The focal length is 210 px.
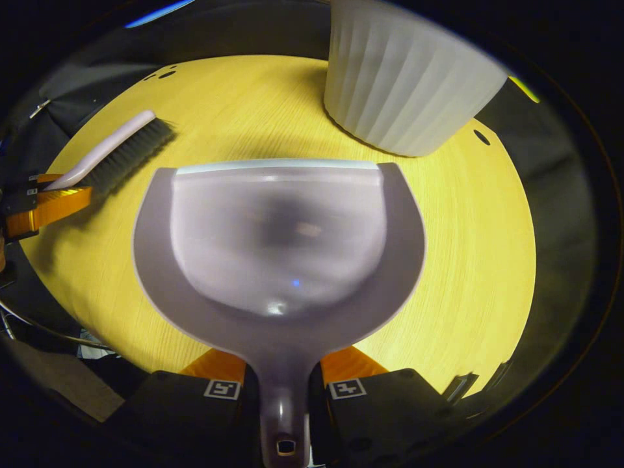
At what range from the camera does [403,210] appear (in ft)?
0.502

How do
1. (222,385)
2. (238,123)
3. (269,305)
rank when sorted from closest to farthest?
1. (222,385)
2. (269,305)
3. (238,123)

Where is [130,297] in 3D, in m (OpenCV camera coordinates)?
(-0.162, 0.066, 0.126)

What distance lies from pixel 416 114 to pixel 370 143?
0.238 feet

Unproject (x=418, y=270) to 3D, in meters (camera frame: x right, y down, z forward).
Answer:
(0.070, 0.025, 0.121)

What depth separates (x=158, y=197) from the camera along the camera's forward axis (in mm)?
132

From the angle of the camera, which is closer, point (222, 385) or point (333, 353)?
point (222, 385)

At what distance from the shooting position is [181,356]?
12.0cm

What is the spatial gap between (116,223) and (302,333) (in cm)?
21.7

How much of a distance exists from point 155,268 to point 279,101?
260 millimetres

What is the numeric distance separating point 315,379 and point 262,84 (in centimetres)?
38.8

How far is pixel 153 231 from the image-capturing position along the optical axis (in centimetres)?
12.2

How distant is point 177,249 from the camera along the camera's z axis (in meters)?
0.140

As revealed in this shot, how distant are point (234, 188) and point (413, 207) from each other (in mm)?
141

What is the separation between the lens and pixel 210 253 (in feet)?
0.475

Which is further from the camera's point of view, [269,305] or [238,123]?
[238,123]

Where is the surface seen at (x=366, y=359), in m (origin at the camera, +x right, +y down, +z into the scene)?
(0.033, 0.075, 0.090)

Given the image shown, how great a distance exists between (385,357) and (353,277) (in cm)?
9.0

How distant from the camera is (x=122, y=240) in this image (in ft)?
0.462

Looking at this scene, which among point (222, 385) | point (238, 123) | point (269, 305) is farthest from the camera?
point (238, 123)

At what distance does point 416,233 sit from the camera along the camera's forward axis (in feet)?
0.447

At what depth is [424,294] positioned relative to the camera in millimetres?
165
